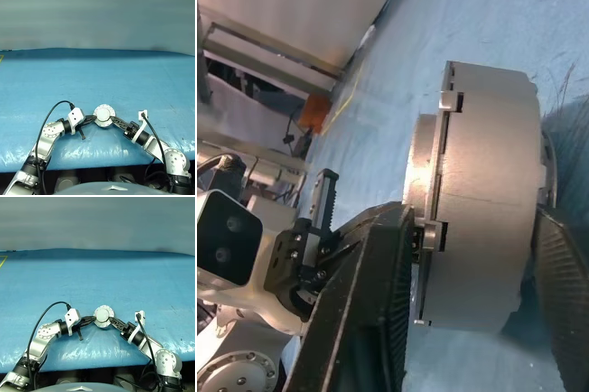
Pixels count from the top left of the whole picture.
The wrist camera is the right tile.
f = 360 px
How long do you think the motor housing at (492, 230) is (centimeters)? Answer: 8.4 cm
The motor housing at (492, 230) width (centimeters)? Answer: 3.7 cm
